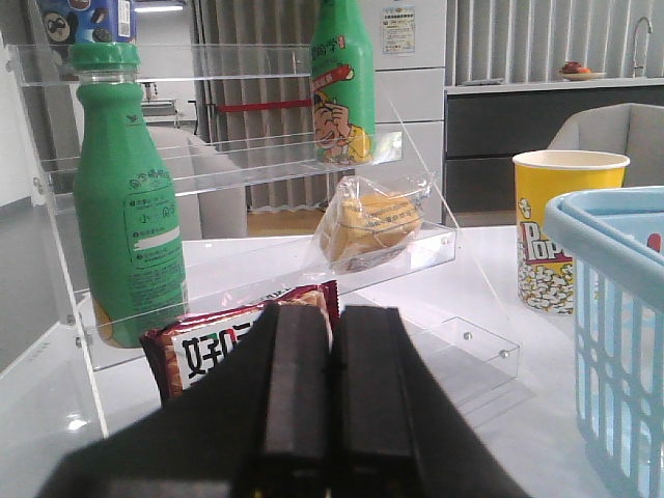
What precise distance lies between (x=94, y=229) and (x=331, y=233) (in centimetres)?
19.3

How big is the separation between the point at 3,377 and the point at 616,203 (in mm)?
582

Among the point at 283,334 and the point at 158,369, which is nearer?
the point at 283,334

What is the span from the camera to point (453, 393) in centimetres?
46.2

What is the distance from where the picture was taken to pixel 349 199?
1.473 ft

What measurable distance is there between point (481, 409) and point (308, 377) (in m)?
0.396

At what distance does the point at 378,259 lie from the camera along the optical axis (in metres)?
0.451

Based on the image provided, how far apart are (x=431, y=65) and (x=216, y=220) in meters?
2.221

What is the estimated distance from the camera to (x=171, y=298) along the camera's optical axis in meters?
0.365

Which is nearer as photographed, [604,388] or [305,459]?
[305,459]

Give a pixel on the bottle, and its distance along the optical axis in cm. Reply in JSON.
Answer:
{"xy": [127, 208], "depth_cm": 33.2}

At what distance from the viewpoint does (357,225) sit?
17.01 inches

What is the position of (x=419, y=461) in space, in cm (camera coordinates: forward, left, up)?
(6.8, -1.2, -3.1)

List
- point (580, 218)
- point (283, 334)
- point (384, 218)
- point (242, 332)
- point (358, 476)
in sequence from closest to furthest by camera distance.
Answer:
point (358, 476) → point (283, 334) → point (580, 218) → point (242, 332) → point (384, 218)

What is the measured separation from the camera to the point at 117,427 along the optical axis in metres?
0.432

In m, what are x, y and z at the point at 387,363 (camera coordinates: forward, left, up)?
(0.092, -0.010, -0.025)

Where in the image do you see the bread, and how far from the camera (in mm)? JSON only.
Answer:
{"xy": [370, 227], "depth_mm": 435}

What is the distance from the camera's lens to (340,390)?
8.4cm

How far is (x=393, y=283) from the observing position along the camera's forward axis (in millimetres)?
711
